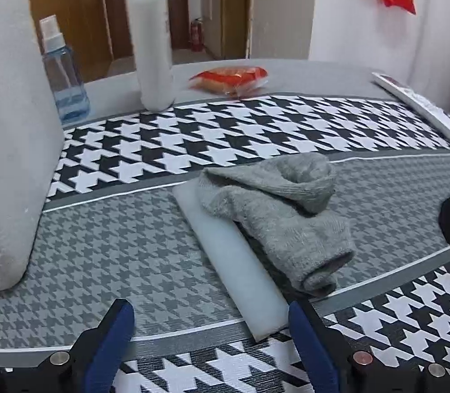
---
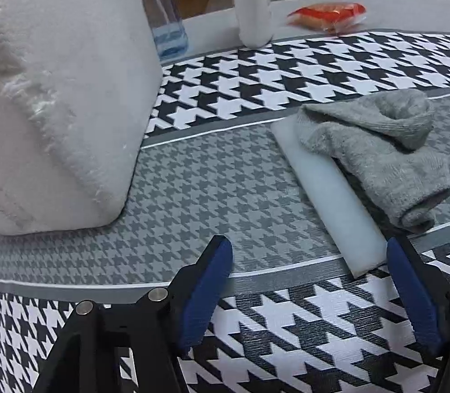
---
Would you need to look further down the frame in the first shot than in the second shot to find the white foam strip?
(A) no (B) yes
(B) yes
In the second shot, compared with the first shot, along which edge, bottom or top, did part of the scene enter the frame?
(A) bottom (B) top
(A) bottom
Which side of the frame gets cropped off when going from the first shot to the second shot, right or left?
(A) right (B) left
(A) right
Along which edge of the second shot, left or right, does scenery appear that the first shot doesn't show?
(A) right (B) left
(B) left
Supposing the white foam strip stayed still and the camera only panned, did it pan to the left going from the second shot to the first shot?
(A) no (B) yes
(A) no
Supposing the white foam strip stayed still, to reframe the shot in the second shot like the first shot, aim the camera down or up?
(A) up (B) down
(A) up
